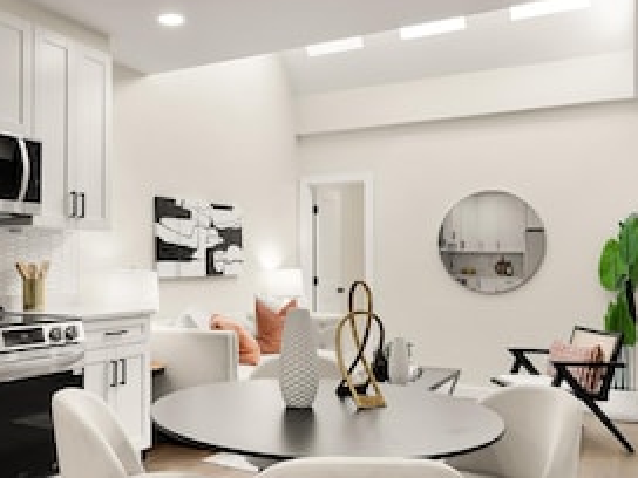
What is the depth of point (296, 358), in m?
2.252
